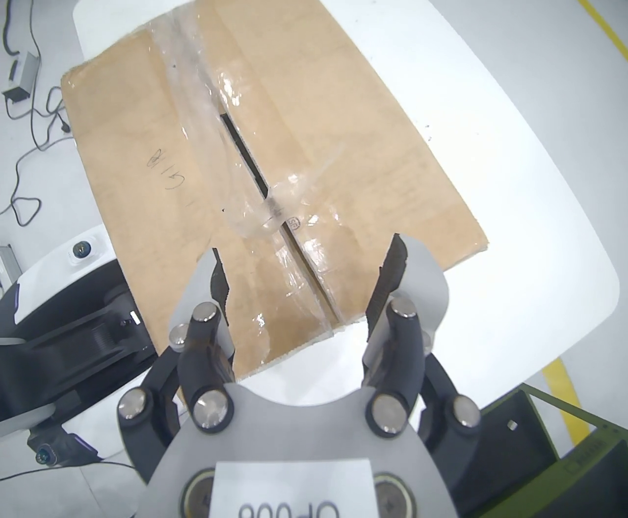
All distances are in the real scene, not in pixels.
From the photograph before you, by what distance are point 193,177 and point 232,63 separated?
104mm

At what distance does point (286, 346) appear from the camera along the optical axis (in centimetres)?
15.7

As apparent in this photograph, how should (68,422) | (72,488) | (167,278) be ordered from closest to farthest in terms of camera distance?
1. (167,278)
2. (68,422)
3. (72,488)

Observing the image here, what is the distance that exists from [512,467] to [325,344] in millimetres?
1044

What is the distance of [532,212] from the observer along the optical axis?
320 millimetres

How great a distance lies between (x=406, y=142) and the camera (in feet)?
0.558

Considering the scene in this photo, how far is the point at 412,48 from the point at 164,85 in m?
0.392

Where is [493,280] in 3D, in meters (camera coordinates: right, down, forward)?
(0.267, 0.037, 0.315)

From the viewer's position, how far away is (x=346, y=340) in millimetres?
317

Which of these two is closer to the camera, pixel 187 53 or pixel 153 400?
pixel 153 400

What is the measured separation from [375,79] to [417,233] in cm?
12.7

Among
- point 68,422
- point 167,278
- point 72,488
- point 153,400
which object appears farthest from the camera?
point 72,488

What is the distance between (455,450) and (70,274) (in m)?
0.865

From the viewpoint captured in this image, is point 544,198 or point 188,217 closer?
point 188,217

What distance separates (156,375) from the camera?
82 millimetres

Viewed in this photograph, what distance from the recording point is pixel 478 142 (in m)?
0.335

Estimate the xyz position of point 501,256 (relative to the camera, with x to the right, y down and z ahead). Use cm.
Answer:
(28.1, 0.4, 31.7)

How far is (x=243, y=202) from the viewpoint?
6.73 inches

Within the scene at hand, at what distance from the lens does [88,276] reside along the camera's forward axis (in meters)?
0.614

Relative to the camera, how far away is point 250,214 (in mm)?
170

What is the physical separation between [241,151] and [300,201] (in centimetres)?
6.0

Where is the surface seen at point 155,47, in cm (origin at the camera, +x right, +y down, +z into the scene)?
(-12.9, -18.1, 19.1)

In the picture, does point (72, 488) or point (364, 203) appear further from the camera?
point (72, 488)
